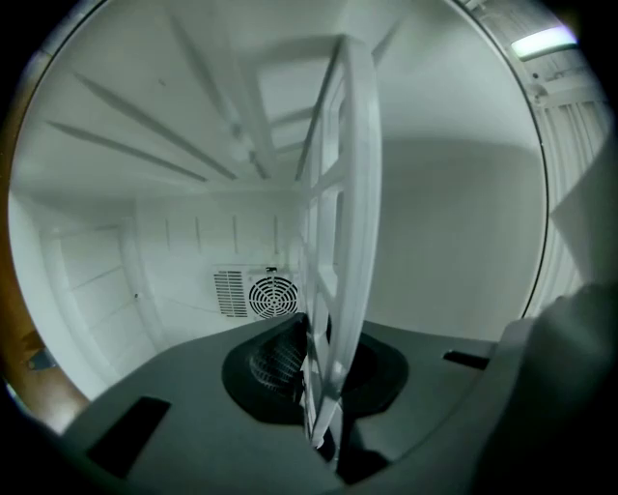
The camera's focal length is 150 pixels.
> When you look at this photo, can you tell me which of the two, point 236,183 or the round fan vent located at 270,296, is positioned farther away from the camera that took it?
The round fan vent located at 270,296
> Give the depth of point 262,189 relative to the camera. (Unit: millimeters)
187 millimeters
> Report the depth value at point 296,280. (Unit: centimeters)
21.8 centimeters
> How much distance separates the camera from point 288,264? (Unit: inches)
8.4 inches
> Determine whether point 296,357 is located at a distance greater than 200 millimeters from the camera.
No
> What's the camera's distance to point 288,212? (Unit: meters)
0.199 meters
